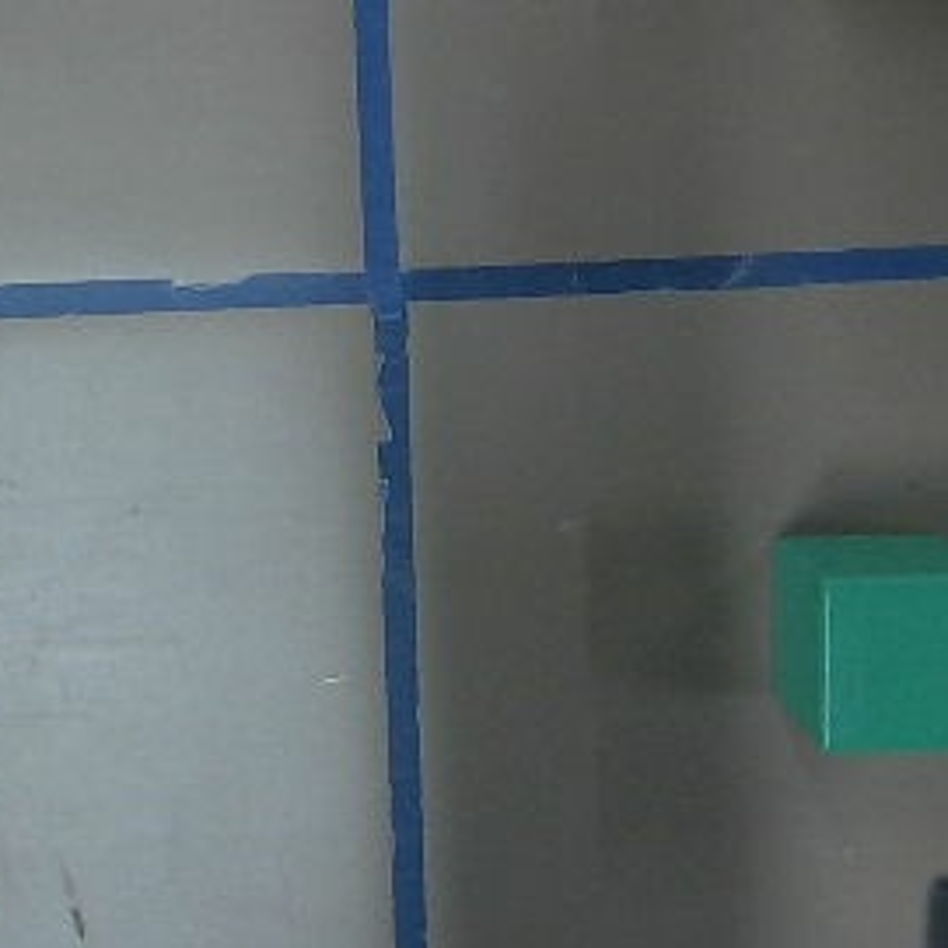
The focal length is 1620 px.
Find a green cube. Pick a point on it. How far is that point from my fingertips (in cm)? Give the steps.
Where the fingertips would meet: pixel (418, 922), depth: about 16.0 cm
Green cube: pixel (886, 617), depth: about 44.2 cm
Forward = object depth - fingertip depth = 44.2 - 16.0 = 28.2 cm
Right of the fingertips: about 14.9 cm
Down from the fingertips: about 1.9 cm
Straight-line distance = sqrt(forward^2 + right^2 + down^2) = sqrt(28.2^2 + 14.9^2 + 1.9^2) = 32.0 cm
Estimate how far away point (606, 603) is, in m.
0.49
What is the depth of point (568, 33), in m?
0.47
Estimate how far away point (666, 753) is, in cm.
49.5
